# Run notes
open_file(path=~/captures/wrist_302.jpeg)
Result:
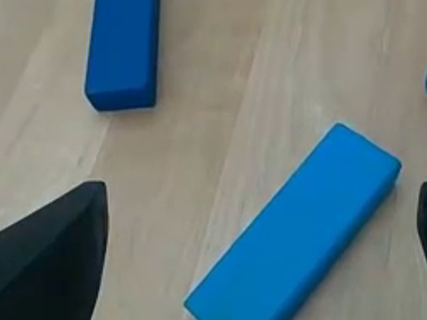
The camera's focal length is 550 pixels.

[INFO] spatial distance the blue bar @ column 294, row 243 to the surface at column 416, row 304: 1.6in
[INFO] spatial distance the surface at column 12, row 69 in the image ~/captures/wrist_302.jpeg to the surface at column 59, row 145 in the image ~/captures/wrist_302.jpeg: 1.8in
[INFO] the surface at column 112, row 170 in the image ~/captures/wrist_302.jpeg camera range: 7.9in
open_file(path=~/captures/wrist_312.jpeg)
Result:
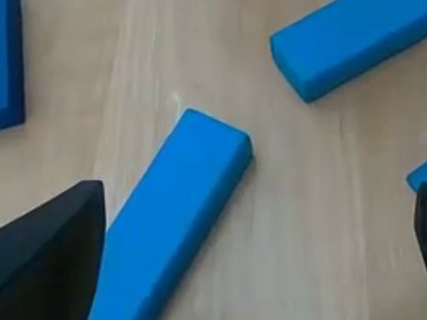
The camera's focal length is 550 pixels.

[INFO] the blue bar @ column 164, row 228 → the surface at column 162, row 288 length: 0.7in
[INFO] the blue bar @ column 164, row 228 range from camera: 6.7in
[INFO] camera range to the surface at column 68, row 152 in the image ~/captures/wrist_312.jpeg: 8.0in
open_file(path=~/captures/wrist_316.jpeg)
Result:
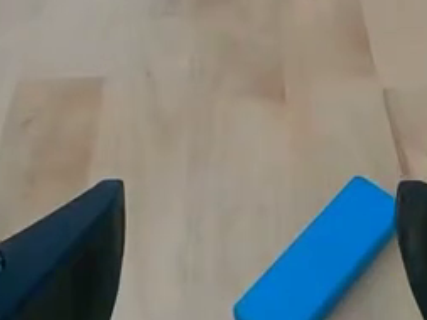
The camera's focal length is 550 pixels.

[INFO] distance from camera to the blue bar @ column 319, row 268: 8.0in
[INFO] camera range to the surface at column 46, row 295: 2.7in
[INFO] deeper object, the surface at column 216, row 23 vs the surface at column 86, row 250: the surface at column 216, row 23
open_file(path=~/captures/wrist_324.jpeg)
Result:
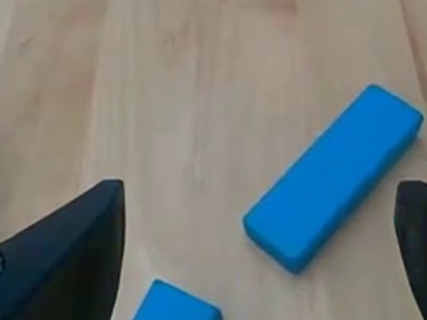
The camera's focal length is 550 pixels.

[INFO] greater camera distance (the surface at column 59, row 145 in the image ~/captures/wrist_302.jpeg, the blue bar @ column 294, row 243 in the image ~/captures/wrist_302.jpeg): the surface at column 59, row 145 in the image ~/captures/wrist_302.jpeg
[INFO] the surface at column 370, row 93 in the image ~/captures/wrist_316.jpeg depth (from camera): 10.5in
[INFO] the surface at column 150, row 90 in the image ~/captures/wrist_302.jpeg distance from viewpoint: 8.0in
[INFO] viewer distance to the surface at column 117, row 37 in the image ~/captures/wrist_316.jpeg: 12.0in
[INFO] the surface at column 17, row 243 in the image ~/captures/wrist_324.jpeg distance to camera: 3.1in
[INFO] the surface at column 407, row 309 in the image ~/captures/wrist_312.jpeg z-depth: 6.3in
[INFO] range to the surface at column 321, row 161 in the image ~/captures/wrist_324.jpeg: 7.8in
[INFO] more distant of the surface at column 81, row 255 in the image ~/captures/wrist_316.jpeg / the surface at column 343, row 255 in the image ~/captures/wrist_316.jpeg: the surface at column 343, row 255 in the image ~/captures/wrist_316.jpeg
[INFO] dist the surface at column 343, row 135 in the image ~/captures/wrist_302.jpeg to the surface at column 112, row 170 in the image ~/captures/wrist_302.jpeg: 3.3in
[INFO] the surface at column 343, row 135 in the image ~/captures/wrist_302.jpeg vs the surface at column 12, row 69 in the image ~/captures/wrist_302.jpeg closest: the surface at column 343, row 135 in the image ~/captures/wrist_302.jpeg
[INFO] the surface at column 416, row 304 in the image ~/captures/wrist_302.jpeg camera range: 6.5in
